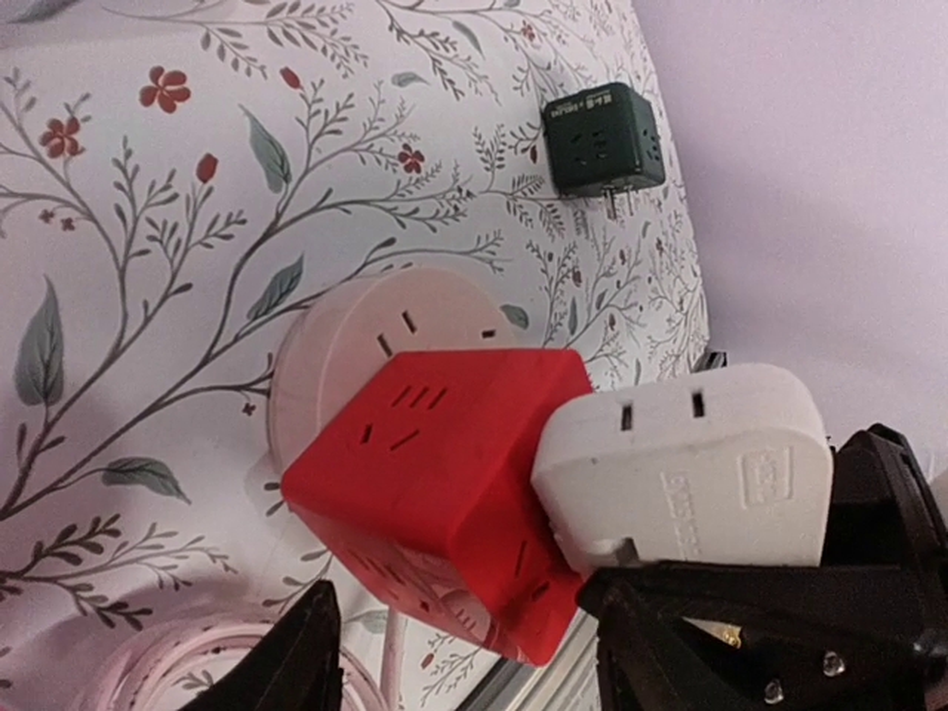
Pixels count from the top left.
[INFO] fingertip plane to the floral cloth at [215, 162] (millimeters): 84
[INFO] fingertip plane to the red cube socket (millimeters): 15
[INFO] lateral and vertical fingertip move to the floral cloth (millimeters; use signs: + is right and down): -79, -82
[INFO] lateral correction for the red cube socket: left
